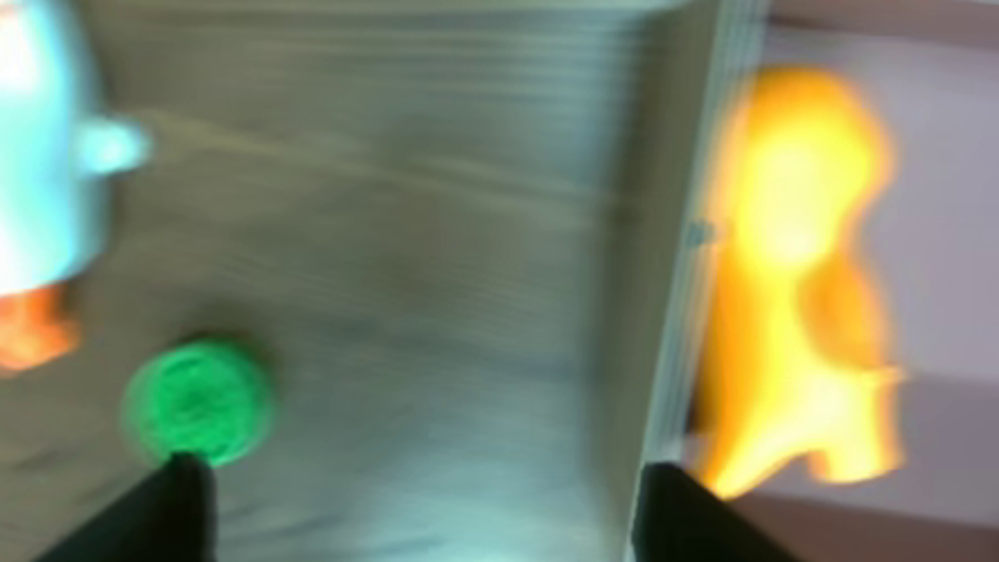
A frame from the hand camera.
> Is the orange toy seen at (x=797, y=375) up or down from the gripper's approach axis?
Down
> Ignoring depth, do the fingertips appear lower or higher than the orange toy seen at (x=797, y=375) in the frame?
Lower
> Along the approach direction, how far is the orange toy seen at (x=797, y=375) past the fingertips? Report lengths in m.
0.120 meters
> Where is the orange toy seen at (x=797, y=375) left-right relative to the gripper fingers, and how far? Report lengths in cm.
Right by 11.8 centimeters
